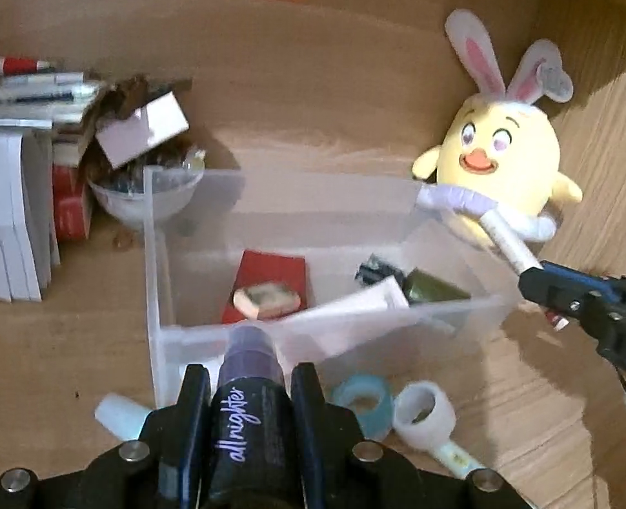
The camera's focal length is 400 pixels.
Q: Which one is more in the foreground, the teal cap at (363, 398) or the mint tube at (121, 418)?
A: The mint tube.
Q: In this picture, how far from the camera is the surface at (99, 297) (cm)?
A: Approximately 26.6cm.
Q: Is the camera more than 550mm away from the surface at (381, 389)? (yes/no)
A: No.
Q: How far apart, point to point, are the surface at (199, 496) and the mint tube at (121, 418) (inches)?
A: Approximately 5.7in.
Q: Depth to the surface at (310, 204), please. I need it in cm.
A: Approximately 34.6cm.
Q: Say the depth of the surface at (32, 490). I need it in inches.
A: Approximately 2.0in.
